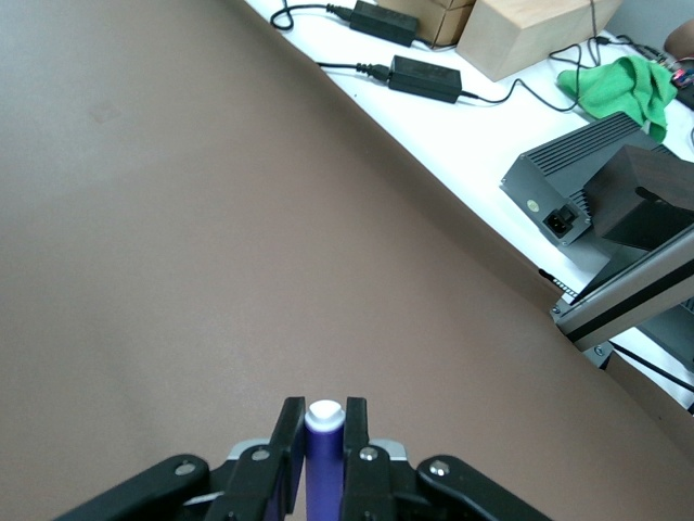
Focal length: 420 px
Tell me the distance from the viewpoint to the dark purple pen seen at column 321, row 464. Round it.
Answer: 14 cm.
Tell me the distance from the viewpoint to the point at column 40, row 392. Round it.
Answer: 32 cm.
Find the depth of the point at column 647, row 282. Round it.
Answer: 34 cm.
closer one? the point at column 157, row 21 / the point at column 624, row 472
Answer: The point at column 624, row 472.
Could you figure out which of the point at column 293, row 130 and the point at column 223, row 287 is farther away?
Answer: The point at column 293, row 130.
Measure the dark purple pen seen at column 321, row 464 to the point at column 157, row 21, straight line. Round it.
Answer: 65 cm.
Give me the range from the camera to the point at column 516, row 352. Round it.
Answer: 41 cm.
